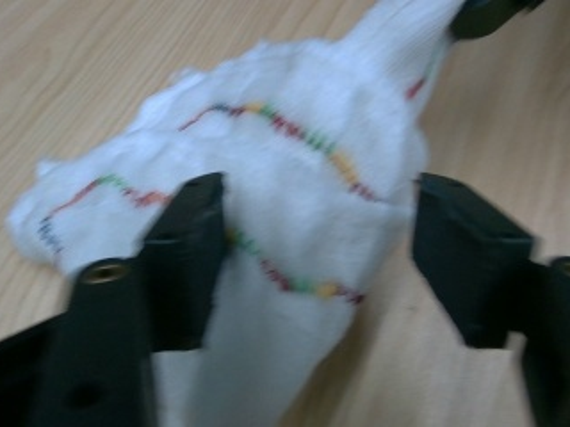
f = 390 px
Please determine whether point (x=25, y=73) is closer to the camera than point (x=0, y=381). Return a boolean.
False
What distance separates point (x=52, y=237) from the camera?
About 10.6 cm.
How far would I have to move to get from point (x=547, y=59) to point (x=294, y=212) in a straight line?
About 16.3 cm.
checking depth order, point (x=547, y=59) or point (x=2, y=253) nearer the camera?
Point (x=2, y=253).
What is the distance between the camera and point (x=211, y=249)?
About 8.1 cm.
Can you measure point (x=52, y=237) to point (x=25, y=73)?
About 12.0 cm.
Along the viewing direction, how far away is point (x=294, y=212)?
About 9.1 cm.
